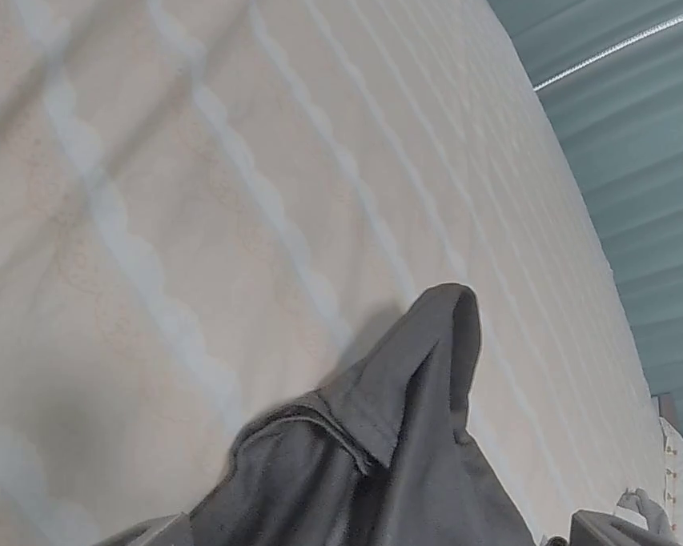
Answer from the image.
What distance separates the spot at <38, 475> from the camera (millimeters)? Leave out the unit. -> 104
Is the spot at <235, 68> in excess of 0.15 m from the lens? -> Yes
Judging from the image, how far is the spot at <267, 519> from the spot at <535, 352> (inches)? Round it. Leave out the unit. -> 14
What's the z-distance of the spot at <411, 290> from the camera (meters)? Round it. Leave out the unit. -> 0.27
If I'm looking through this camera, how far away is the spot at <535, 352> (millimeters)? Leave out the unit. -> 405
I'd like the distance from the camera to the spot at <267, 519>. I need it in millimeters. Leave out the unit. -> 141
